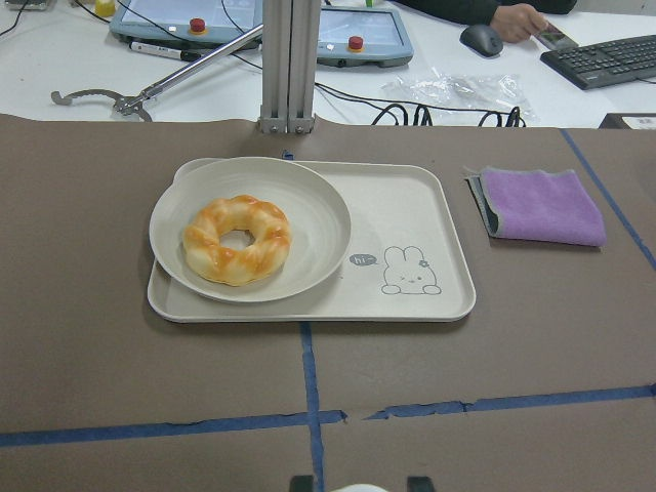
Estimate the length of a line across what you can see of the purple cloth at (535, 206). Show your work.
Actual span ≈ 12.6 cm
Edge pixels: (488, 206), (597, 208)
Apparent span = √((597 - 488)² + (208 - 206)²) = 109 px
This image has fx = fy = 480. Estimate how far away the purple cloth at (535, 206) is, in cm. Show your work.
Depth = focal length × actual span / apparent span = 480 × 12.6 / 109 = 55.5 cm
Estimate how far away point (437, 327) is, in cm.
44.6
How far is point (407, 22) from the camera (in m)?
1.133
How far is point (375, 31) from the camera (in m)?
1.025
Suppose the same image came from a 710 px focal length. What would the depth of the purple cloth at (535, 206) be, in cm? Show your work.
Depth = focal length × actual span / apparent span = 710 × 12.6 / 109 = 82.1 cm
